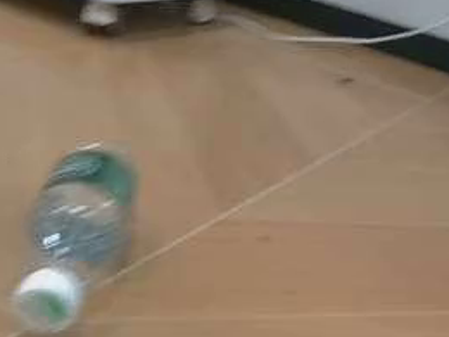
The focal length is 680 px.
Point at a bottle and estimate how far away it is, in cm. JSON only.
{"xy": [85, 201], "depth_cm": 42.2}
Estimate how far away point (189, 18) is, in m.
1.190
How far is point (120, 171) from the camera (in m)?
0.468
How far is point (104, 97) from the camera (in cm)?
75.2
